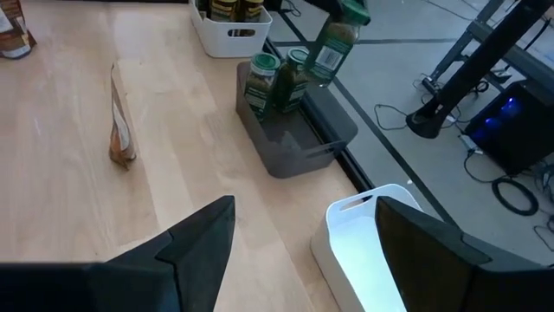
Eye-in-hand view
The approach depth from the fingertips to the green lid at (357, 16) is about 27.7 centimeters.
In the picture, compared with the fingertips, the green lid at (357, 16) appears higher.
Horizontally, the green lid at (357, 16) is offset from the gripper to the right.
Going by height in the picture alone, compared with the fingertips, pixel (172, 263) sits lower.
